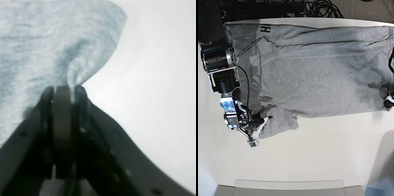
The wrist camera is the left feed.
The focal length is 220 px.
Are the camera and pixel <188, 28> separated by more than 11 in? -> no
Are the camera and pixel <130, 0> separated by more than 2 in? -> yes
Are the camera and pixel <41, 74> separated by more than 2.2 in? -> yes
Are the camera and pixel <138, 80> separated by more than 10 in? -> no
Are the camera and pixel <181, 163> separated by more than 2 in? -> yes
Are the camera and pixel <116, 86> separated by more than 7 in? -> no
